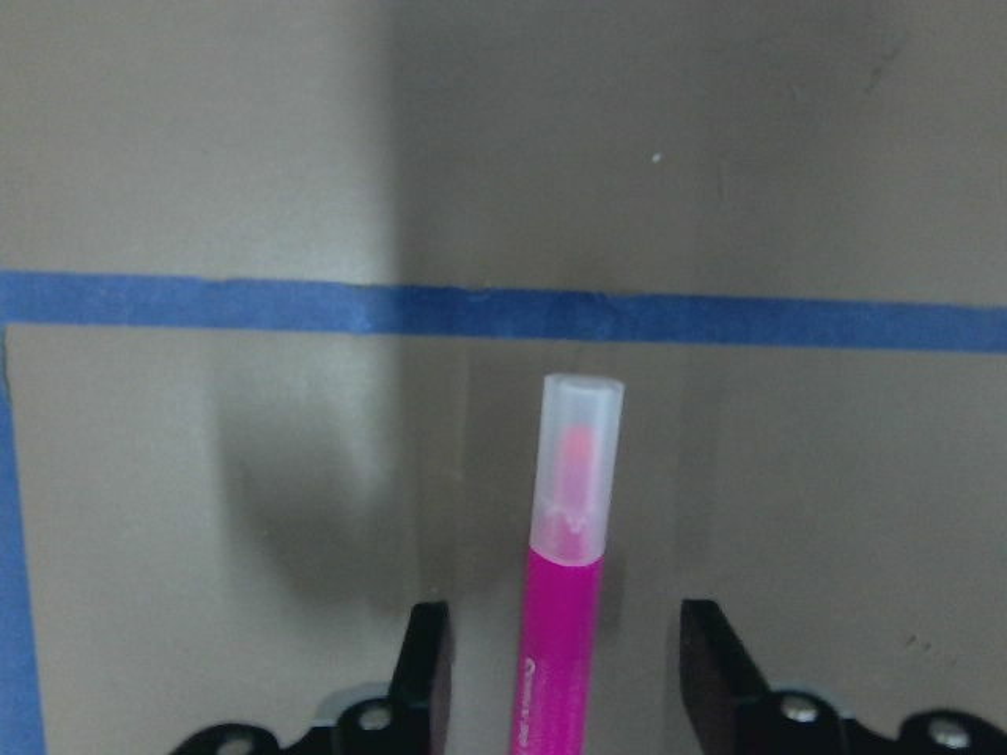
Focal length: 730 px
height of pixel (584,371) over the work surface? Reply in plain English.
Its height is 0.0 cm.
